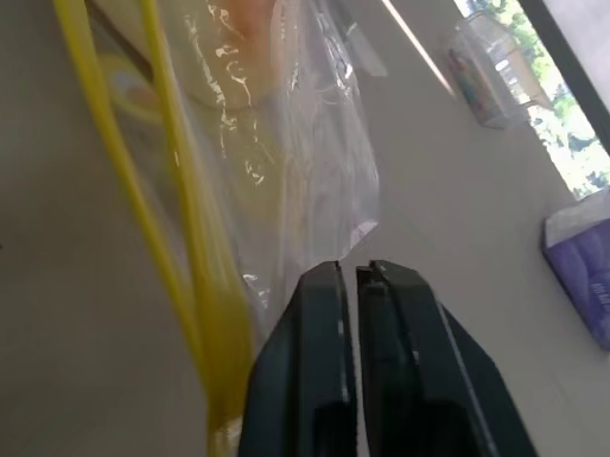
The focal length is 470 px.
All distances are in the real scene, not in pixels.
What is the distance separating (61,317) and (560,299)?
0.407 meters

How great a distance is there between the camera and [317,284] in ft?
0.265

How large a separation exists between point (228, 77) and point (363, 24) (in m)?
0.231

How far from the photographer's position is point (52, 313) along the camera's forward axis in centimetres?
10.0

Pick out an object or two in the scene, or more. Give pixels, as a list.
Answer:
- strip [173,275]

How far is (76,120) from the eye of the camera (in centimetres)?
12.5

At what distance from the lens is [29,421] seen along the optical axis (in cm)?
8.8

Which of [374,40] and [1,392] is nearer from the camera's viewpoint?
[1,392]

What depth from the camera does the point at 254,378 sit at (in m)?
0.066

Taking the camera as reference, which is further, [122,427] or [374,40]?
[374,40]

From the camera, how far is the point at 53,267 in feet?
0.345

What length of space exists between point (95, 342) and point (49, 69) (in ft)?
0.250

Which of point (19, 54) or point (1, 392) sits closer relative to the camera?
point (1, 392)

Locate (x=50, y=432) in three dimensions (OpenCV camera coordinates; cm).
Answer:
(-5.0, 4.0, 9.0)

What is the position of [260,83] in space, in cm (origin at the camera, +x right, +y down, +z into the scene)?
(-1.4, -4.6, 15.0)

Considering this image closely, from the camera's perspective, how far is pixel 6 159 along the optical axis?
0.356 feet

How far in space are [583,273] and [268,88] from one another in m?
0.322

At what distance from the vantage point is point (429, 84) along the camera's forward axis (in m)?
0.394
